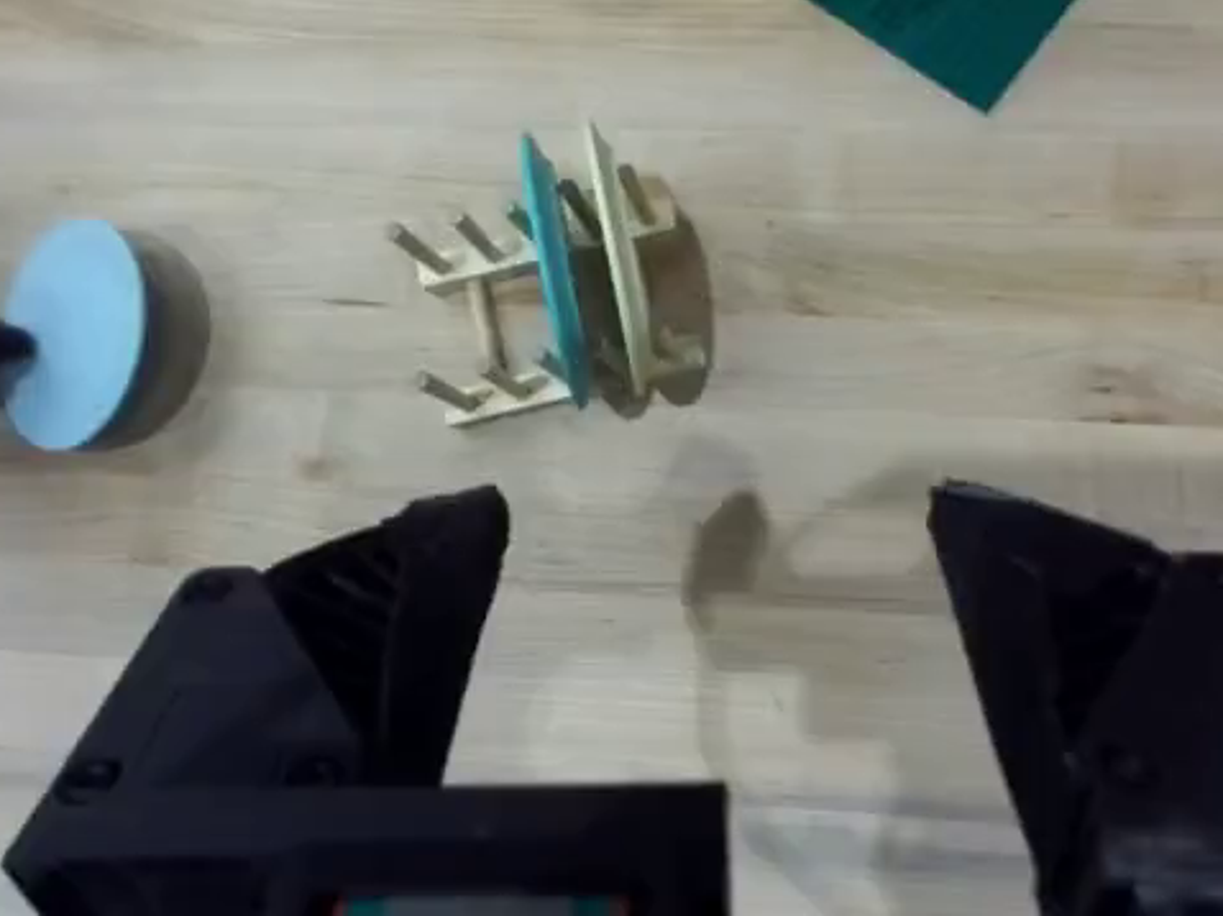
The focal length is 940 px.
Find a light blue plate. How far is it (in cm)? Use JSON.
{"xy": [78, 303], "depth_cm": 46.6}
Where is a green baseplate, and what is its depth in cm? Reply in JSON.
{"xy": [965, 37], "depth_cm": 45.0}
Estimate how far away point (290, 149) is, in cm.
48.2
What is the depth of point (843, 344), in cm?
44.2
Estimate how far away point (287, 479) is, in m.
0.462
